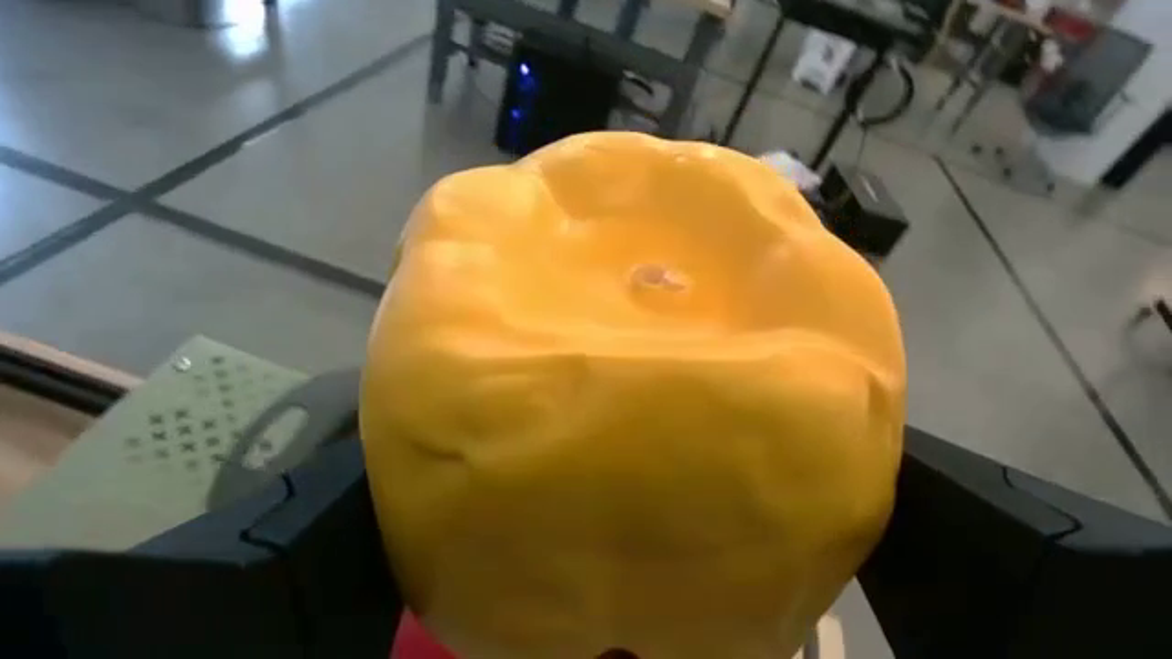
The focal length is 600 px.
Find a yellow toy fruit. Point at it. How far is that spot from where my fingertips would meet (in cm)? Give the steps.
Where the fingertips would meet: pixel (641, 426), depth ≈ 10.9 cm
Yellow toy fruit: pixel (632, 378), depth ≈ 6.6 cm
Ahead = object depth - fingertip depth = 6.6 - 10.9 = -4.3 cm
Right of the fingertips ≈ -0.5 cm
Down from the fingertips ≈ -1.3 cm
Total distance = √(ahead² + right² + down²) = √((-4.3)² + (-0.5)² + (-1.3)²) = 4.5 cm
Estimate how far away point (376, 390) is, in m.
0.070
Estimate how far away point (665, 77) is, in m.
2.652
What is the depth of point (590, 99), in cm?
259.4
